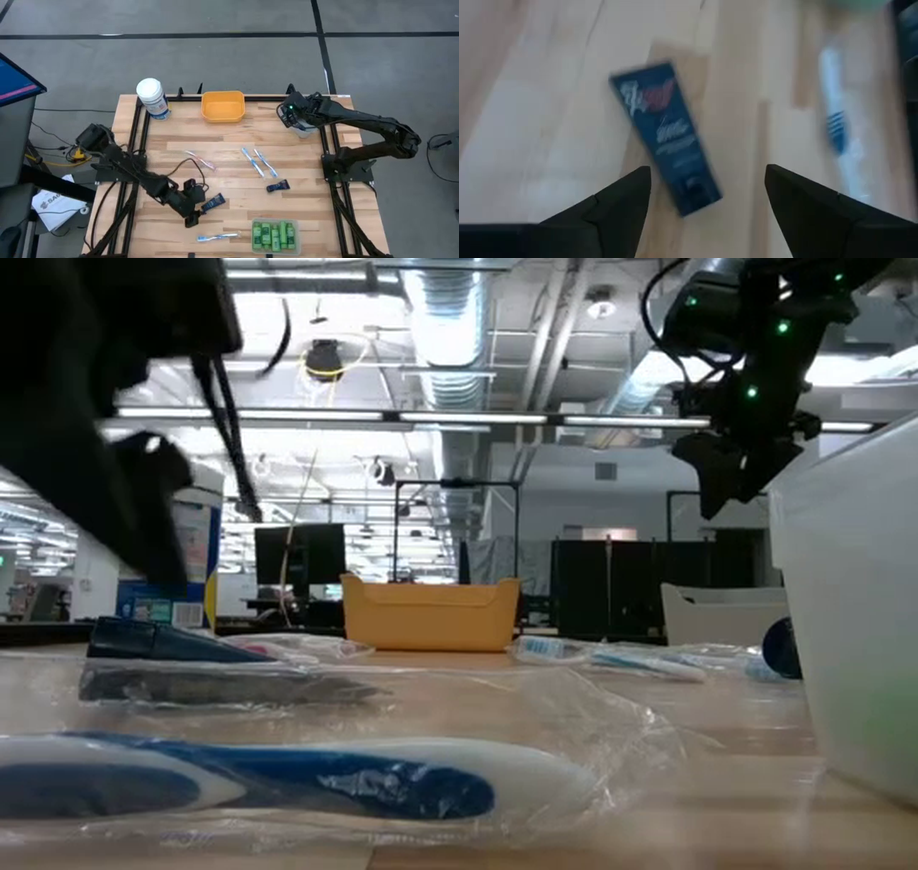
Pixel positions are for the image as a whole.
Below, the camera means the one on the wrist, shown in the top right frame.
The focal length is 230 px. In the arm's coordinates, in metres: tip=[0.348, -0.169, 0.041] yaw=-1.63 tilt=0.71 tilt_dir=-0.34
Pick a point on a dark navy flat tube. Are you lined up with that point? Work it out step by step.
Dark navy flat tube: pixel (667, 137)
Where the gripper would land if it went straight down: (693, 181)
Error right in the picture ≈ -0.017 m
Error up in the picture ≈ 0.026 m
Picture right, in the arm's axes = (cos(yaw), sin(yaw)) = (cos(-1.63), sin(-1.63)) = (-0.059, -0.998)
Picture up, in the arm's axes = (-sin(yaw), cos(yaw)) = (0.998, -0.059)
Move = error right * picture right + error up * picture up = -0.017 * (-0.059, -0.998) + 0.026 * (0.998, -0.059) = (0.027, 0.015) m
Target = tip + move = (0.348, -0.169) + (0.027, 0.015) = (0.375, -0.154) m
Distance to move = sqrt(0.027^2 + 0.015^2) = 0.031 m
Lined up (within 0.02 m)? 0.031 >= 0.02, so no
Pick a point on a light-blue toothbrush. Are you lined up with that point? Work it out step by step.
Light-blue toothbrush: pixel (835, 133)
Where the gripper would land if it went straight down: (693, 181)
Error right in the picture ≈ 0.134 m
Error up in the picture ≈ 0.046 m
Picture right, in the arm's axes = (cos(yaw), sin(yaw)) = (cos(-1.63), sin(-1.63)) = (-0.059, -0.998)
Picture up, in the arm's axes = (-sin(yaw), cos(yaw)) = (0.998, -0.059)
Move = error right * picture right + error up * picture up = 0.134 * (-0.059, -0.998) + 0.046 * (0.998, -0.059) = (0.038, -0.136) m
Target = tip + move = (0.348, -0.169) + (0.038, -0.136) = (0.386, -0.305) m
Distance to move = sqrt(0.038^2 + (-0.136)^2) = 0.141 m
Lined up (within 0.02 m)? 0.141 >= 0.02, so no
